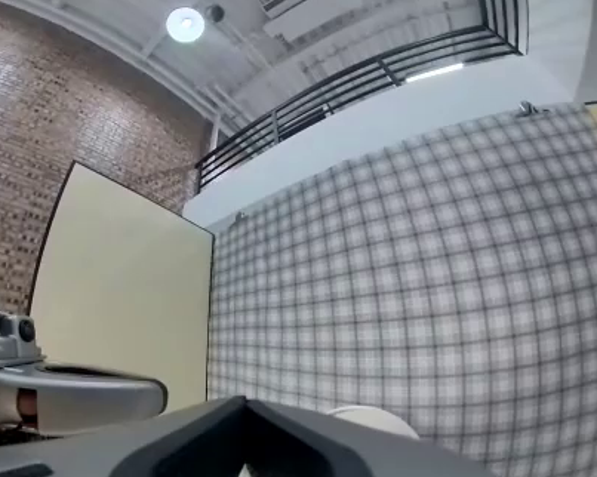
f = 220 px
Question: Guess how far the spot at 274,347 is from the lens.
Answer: It's roughly 808 mm from the lens.

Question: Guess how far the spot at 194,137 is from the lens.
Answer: It's roughly 3723 mm from the lens.

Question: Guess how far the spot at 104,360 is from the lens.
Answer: It's roughly 556 mm from the lens.

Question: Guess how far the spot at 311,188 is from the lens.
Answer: It's roughly 983 mm from the lens.

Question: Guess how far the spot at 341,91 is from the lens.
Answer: It's roughly 2367 mm from the lens.

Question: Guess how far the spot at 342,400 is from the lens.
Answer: It's roughly 590 mm from the lens.

